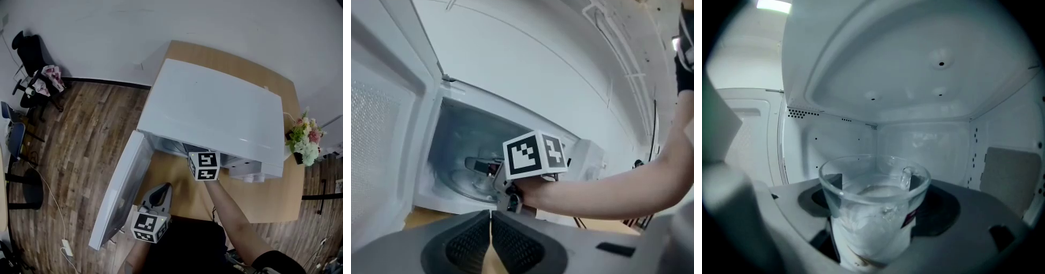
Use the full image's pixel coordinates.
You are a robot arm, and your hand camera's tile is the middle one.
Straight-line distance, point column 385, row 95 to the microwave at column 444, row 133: 0.36 meters.
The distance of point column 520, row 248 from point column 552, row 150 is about 0.14 meters.
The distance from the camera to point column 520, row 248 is 0.06 meters.
